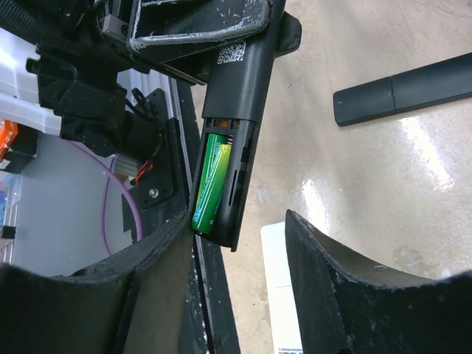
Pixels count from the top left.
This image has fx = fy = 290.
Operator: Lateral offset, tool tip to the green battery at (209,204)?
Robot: left by 14 millimetres
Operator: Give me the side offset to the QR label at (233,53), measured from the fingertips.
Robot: left by 3 millimetres
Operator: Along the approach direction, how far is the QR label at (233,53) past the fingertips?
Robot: ~53 millimetres
